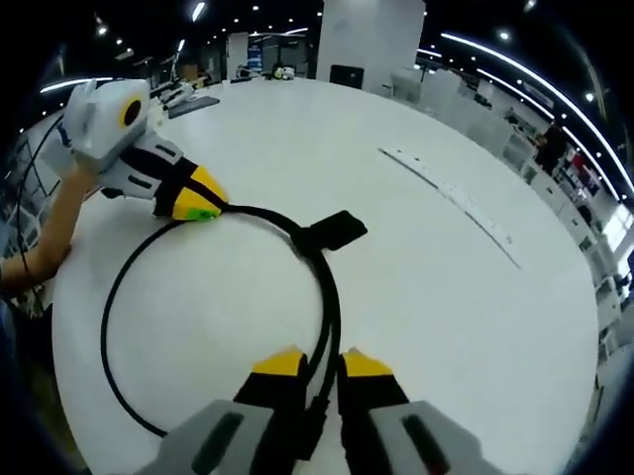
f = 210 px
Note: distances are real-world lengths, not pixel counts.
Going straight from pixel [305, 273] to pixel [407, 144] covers 13.9 inches.
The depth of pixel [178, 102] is 22.5 inches.
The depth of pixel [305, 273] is 6.3 inches.
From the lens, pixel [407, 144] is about 13.9 inches away.
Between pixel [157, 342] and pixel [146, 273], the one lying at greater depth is pixel [146, 273].
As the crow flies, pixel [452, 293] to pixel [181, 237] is 10.2 inches.
